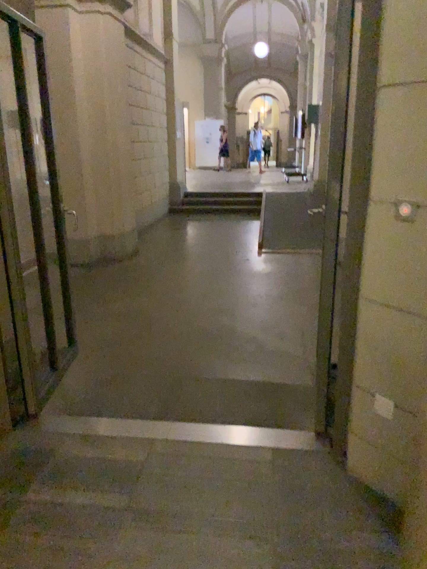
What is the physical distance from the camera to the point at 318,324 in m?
2.35

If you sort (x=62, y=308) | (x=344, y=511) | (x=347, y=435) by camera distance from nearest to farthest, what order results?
(x=344, y=511) < (x=347, y=435) < (x=62, y=308)

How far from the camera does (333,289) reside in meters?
2.24

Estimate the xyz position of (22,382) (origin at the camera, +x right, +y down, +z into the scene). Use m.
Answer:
(-1.03, 0.57, 2.56)

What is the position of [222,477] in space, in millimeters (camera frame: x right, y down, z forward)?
(44, 894, 2111)

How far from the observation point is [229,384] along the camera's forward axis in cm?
293

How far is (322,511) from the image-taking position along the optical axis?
6.26 ft

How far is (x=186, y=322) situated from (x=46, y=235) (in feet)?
4.72

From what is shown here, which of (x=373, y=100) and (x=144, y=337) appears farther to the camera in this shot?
(x=144, y=337)

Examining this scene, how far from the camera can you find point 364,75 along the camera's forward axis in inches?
72.4

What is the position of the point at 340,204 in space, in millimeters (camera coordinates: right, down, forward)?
(567, -328, 2096)

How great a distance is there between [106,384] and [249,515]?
4.47 ft

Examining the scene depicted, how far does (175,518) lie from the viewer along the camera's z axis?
189cm

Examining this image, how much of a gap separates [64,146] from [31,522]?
383 centimetres

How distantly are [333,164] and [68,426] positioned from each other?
1.91 meters

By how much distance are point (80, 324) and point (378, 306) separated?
2.67m

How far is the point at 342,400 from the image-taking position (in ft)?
7.21

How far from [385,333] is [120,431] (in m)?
1.43

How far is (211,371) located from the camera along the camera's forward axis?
3.12 meters

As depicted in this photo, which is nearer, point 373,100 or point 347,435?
point 373,100

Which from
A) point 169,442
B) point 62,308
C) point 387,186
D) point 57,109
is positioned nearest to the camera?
point 387,186

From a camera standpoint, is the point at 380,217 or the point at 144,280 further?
the point at 144,280

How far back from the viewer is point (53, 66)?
435 centimetres
